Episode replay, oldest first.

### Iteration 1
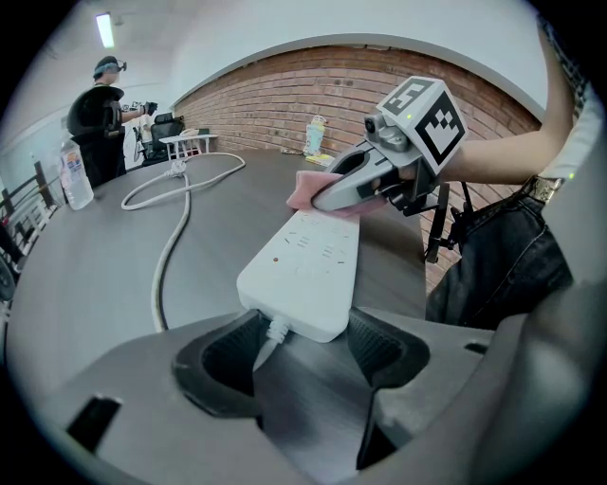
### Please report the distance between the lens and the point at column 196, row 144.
Approx. 1275 mm.


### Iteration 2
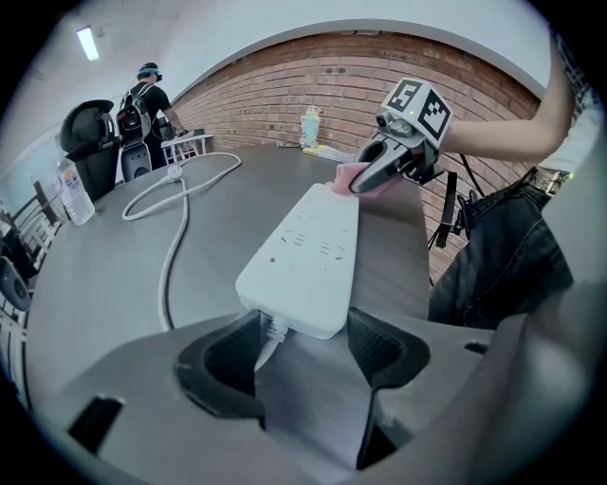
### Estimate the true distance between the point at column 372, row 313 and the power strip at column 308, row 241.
Approx. 85 mm.

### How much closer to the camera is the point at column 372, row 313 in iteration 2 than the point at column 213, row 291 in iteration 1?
35 mm.

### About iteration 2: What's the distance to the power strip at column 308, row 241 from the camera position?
Approx. 139 mm.

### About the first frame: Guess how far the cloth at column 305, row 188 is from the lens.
Approx. 166 mm.

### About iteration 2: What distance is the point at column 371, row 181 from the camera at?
Approx. 193 mm.

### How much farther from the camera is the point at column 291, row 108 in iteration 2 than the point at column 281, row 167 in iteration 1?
252 mm.

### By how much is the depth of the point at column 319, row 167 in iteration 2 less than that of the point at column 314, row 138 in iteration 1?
203 mm.

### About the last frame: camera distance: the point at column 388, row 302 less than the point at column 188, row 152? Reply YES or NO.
YES.

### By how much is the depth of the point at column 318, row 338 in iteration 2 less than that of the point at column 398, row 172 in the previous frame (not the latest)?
22 mm.

